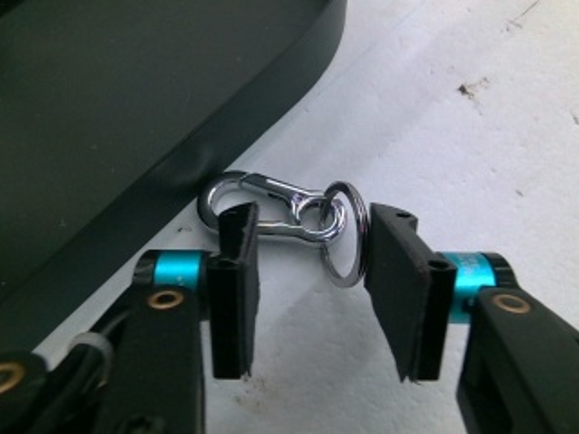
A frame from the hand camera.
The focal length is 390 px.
In terms of depth, which comes first from the camera: the surface at 364,93 or the surface at 66,369?
The surface at 66,369 sits closer.
Given the surface at 350,87 and the surface at 266,358, return the one farther from the camera.
The surface at 350,87 is further away.
Estimate depth: the black oval tray @ 73,143. Round it.
About 14cm.
